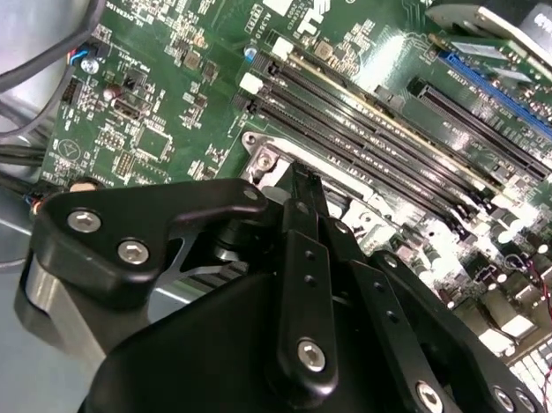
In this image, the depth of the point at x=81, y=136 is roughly 19.0cm.
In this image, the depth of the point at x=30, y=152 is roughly 20.6cm.
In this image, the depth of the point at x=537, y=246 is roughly 20.9cm.
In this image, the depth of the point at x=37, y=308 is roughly 7.6cm.
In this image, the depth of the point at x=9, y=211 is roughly 21.5cm.
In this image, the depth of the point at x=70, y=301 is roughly 6.8cm.
